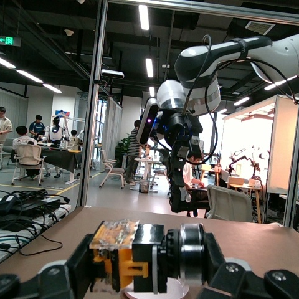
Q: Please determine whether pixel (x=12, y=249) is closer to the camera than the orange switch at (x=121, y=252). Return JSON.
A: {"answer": false}
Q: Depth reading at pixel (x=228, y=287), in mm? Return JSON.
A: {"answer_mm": 92}
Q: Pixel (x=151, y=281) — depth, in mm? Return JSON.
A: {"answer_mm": 128}
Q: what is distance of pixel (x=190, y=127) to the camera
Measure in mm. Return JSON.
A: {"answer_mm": 590}
